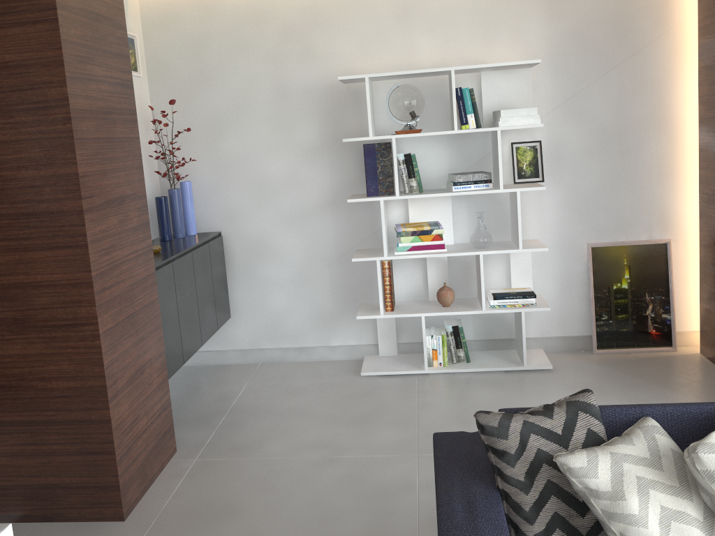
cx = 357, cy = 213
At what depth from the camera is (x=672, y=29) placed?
3.65 m

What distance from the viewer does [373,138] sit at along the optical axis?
3594 millimetres

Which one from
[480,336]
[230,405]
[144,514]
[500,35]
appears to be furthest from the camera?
[480,336]

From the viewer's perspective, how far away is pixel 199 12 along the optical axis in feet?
12.8

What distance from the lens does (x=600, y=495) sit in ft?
5.04

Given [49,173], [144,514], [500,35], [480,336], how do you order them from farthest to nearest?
[480,336], [500,35], [144,514], [49,173]

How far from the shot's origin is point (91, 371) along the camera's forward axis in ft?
7.93

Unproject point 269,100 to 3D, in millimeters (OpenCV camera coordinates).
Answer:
(-564, -716, 3935)

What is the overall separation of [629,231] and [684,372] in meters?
0.87

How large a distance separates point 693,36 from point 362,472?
3083 mm

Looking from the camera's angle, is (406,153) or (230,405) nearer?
(230,405)

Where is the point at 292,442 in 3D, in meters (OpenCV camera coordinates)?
(-0.32, 1.13, 3.04)

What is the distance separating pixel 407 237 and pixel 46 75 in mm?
2128

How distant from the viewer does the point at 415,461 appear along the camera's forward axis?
2.78 meters

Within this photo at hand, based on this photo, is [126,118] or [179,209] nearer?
[126,118]

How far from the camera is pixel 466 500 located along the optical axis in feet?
5.30

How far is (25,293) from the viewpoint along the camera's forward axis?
7.88 feet

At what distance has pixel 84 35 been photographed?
2.42 meters

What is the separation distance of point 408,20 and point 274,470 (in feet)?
8.67

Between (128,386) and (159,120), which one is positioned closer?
(128,386)

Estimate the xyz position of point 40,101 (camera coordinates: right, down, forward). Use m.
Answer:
(-1.18, -0.41, 2.29)

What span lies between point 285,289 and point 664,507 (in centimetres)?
286

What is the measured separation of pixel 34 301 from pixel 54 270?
157mm
